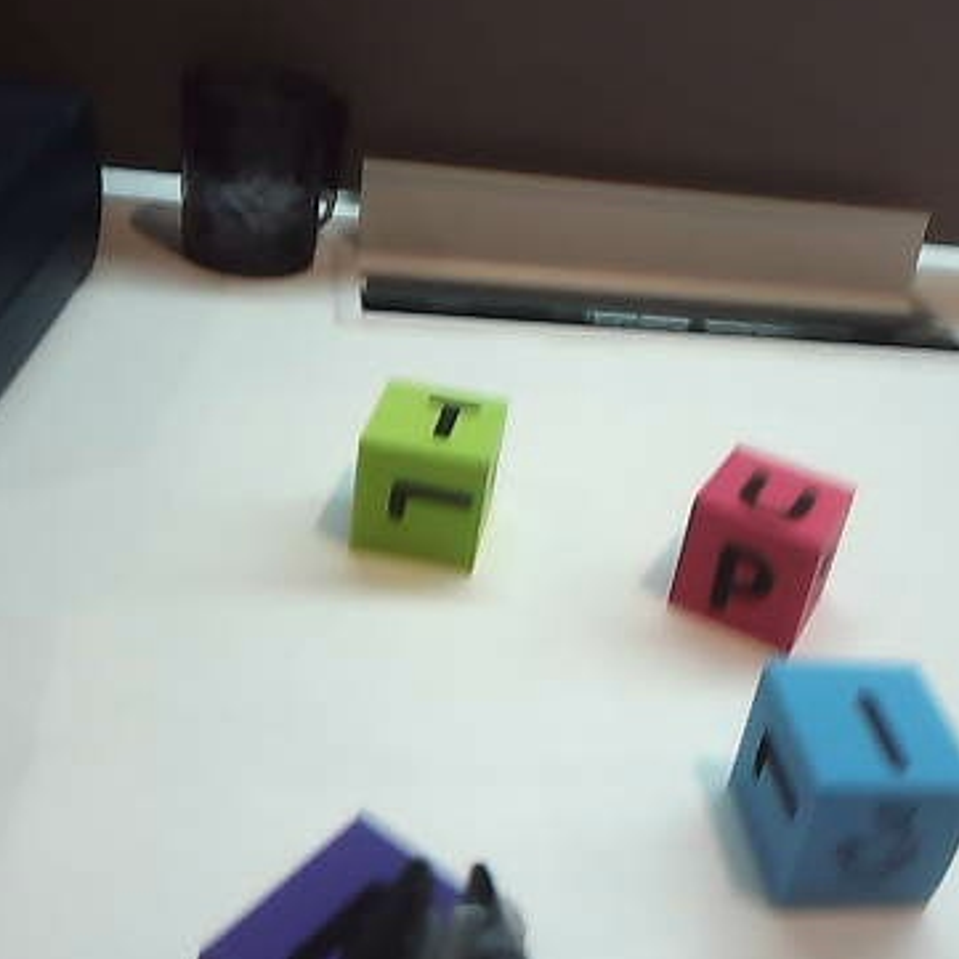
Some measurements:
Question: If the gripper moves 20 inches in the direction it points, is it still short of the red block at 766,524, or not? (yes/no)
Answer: No.

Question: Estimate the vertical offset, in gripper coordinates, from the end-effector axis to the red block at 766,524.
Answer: 6.4 inches down.

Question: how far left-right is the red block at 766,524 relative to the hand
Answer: 3.2 inches right.

